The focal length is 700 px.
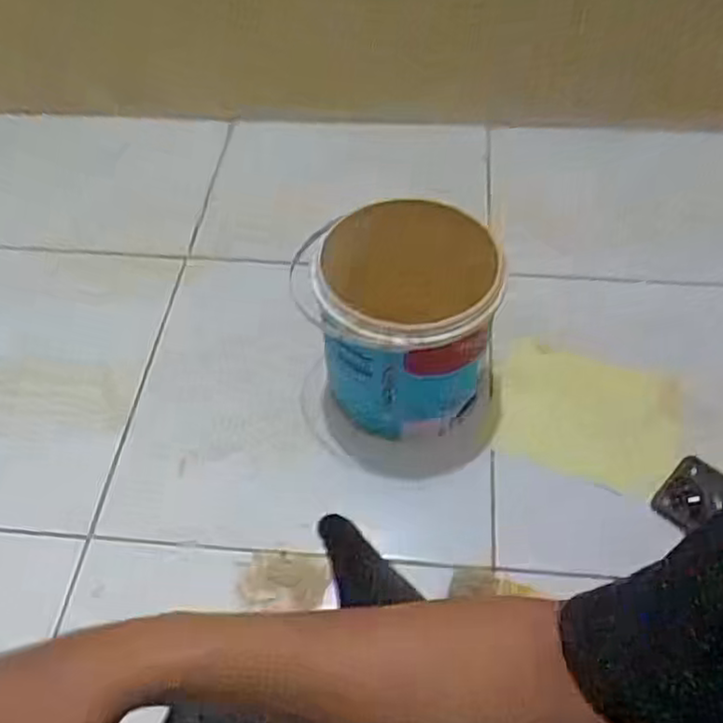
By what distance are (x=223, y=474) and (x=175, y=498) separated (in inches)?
2.12

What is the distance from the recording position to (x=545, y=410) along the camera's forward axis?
802mm

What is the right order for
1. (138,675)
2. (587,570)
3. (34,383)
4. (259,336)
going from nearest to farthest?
(138,675), (587,570), (34,383), (259,336)

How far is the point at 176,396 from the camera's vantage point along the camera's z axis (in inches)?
31.84

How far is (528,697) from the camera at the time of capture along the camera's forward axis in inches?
15.35

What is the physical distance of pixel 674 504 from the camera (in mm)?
706

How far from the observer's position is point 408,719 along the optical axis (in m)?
0.378

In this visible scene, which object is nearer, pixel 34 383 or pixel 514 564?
pixel 514 564

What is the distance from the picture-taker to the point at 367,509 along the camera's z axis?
73.1cm

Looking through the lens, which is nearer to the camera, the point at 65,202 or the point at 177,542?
the point at 177,542

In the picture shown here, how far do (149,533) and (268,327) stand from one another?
11.96 inches

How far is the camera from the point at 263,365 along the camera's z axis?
0.858m

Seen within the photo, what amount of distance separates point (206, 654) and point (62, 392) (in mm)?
536

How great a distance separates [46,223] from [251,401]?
40.0 centimetres

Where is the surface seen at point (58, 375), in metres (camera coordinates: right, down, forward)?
(-0.357, 0.017, 0.832)

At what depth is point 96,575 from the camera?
680mm

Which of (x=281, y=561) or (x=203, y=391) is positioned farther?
(x=203, y=391)

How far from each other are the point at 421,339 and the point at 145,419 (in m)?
0.344

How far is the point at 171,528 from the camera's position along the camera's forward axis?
710 mm

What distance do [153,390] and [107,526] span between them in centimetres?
17.1

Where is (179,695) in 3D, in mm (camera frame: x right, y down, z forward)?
(-94, 172, 356)

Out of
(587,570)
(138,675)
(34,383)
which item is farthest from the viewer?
(34,383)

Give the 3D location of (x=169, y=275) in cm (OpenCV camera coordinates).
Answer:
(-27.4, -12.2, 101.2)
